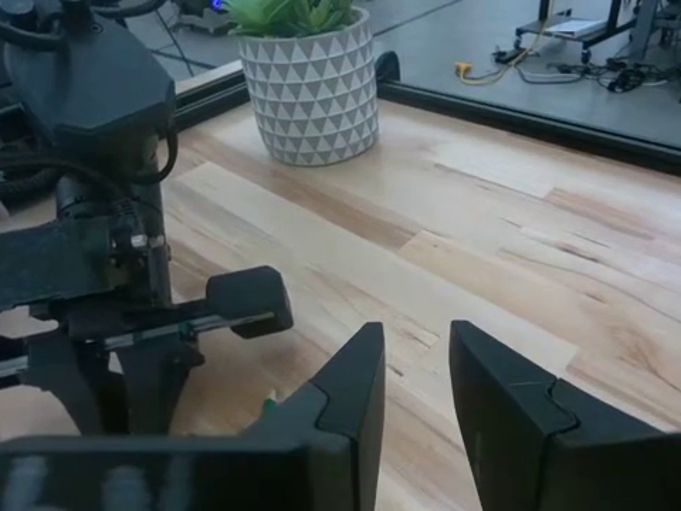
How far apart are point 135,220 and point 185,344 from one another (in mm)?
72

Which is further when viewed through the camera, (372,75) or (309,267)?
(372,75)

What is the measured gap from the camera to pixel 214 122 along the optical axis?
61.4 cm

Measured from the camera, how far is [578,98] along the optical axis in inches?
98.08

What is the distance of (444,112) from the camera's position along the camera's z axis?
54.4cm

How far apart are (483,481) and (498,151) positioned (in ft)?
1.40

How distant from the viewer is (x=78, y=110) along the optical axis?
20.9 cm

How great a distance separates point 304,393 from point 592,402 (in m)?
0.04

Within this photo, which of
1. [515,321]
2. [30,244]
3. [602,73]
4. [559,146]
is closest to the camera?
[30,244]

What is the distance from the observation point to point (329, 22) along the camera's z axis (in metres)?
0.42

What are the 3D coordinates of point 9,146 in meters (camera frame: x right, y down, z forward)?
(-0.173, -0.057, 0.254)

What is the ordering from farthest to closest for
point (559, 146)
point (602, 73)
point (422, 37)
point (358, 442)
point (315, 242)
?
1. point (422, 37)
2. point (602, 73)
3. point (559, 146)
4. point (315, 242)
5. point (358, 442)

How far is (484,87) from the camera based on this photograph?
2808mm

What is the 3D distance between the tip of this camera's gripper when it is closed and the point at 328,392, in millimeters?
43

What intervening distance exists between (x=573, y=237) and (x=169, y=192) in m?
0.39

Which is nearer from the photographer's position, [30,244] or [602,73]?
[30,244]

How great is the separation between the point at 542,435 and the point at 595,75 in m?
3.25

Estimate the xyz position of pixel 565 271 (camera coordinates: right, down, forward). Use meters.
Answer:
(0.161, 0.012, 0.317)

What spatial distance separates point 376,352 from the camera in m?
0.09

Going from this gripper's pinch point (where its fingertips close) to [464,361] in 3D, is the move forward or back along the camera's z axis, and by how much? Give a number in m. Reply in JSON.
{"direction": "back", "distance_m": 0.017}

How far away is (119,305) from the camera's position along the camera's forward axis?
0.791ft

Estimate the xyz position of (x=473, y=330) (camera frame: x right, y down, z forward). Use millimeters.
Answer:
(29, 16, 98)

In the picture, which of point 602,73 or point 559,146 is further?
point 602,73

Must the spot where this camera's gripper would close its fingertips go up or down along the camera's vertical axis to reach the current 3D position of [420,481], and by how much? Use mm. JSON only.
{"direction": "down", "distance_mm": 92}

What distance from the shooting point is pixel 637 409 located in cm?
23.2

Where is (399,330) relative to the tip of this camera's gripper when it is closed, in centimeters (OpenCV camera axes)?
(2.0, 3.0, 19.2)

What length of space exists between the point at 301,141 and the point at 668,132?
7.629 feet
